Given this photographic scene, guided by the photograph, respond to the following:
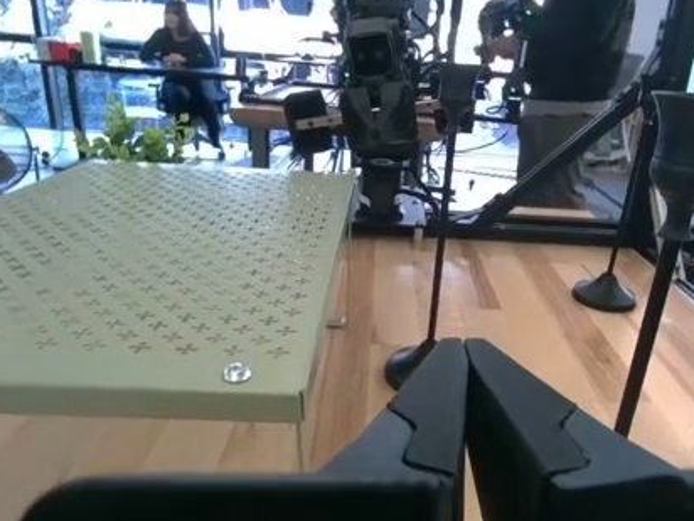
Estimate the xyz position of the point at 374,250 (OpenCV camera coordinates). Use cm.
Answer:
(4.0, -1.3, 73.8)

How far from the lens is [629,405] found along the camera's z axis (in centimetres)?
20.4

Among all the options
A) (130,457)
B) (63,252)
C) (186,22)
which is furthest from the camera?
(186,22)

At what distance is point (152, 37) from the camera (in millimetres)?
3601

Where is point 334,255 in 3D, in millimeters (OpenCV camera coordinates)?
(-6, -3, 308)

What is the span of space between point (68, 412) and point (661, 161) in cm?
21.5

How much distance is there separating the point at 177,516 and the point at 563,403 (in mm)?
54

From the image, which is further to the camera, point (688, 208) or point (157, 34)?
point (157, 34)

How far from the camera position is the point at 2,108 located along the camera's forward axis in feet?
12.55

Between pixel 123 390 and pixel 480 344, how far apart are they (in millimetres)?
133

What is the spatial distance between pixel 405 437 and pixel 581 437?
0.071ft

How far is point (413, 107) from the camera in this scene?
54.7 centimetres

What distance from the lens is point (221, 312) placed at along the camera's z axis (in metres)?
0.24

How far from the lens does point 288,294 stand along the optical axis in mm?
258

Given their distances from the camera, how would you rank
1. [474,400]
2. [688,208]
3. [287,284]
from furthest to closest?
[287,284] → [688,208] → [474,400]

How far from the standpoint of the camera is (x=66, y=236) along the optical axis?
320mm

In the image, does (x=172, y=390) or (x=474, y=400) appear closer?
(x=474, y=400)

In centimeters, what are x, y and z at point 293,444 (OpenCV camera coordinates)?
(-3.5, 12.5, 37.7)

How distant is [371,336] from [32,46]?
157.83 inches

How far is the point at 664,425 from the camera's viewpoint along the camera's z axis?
392 millimetres

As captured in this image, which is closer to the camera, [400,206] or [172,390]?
[172,390]

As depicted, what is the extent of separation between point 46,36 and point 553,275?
3.94m

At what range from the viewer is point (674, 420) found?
396 millimetres
